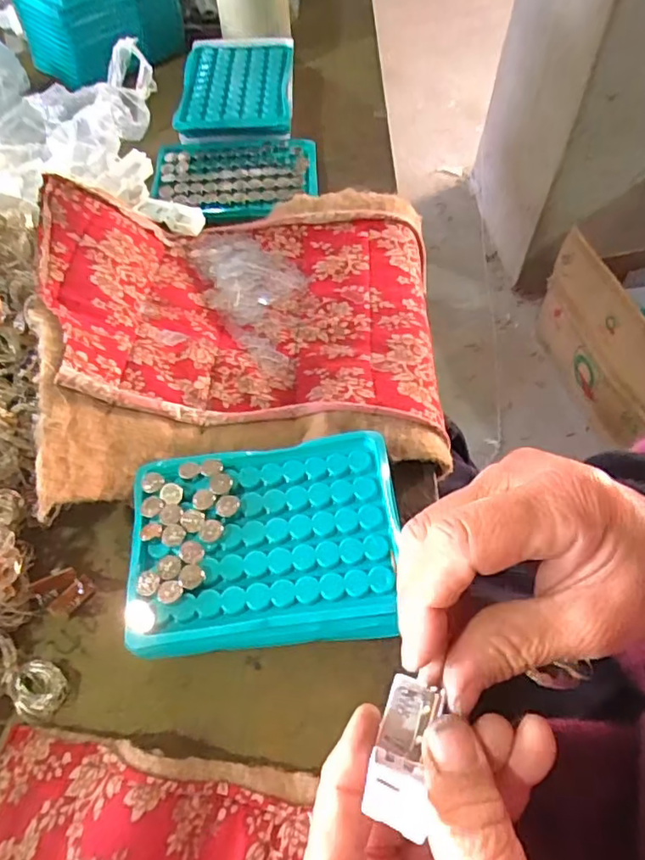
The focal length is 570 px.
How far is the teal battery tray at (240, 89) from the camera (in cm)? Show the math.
Edge pixels: (173, 116), (292, 116)
Physical size ≈ 10.7 cm
Size in the image = 292 - 173 = 119 px
Distance = focal length × physical size / size in the image = 570 × 10.7 / 119 = 51.3 cm
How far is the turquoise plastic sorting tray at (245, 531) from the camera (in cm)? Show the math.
Edge pixels: (130, 545), (396, 545)
Physical size ≈ 13.2 cm
Size in the image = 396 - 130 = 266 px
Distance = focal length × physical size / size in the image = 570 × 13.2 / 266 = 28.3 cm
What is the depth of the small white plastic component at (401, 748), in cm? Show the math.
Edge pixels: (414, 677), (393, 830)
Physical size ≈ 5.1 cm
Size in the image = √((414 - 393)² + (830 - 677)²) = 154 px
Distance = focal length × physical size / size in the image = 570 × 5.1 / 154 = 18.9 cm
